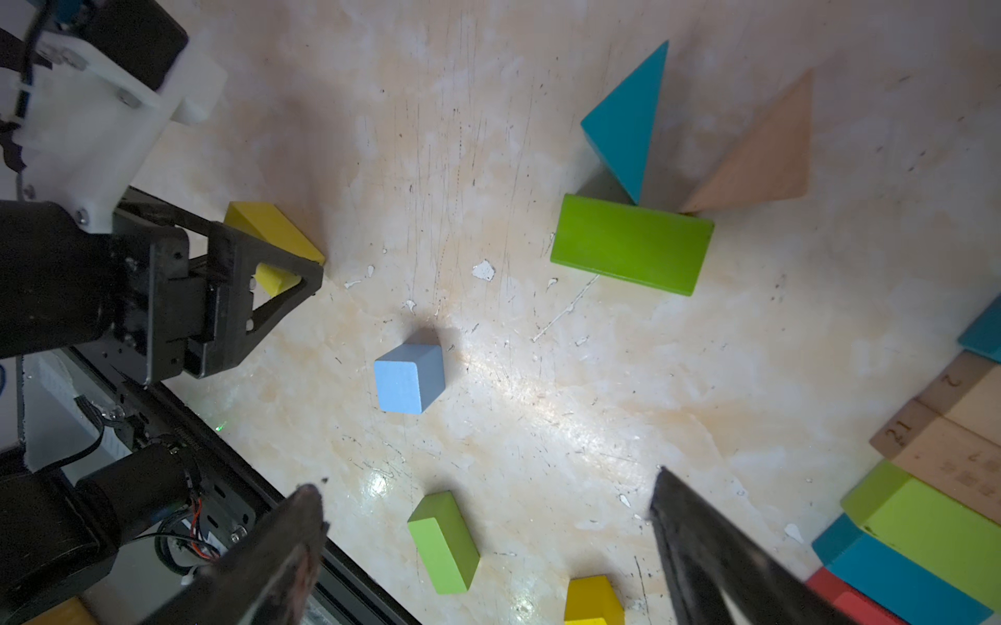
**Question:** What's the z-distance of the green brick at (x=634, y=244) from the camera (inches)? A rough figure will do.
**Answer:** That's 6 inches.

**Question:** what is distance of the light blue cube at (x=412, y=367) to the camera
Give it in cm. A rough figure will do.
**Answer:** About 20 centimeters.

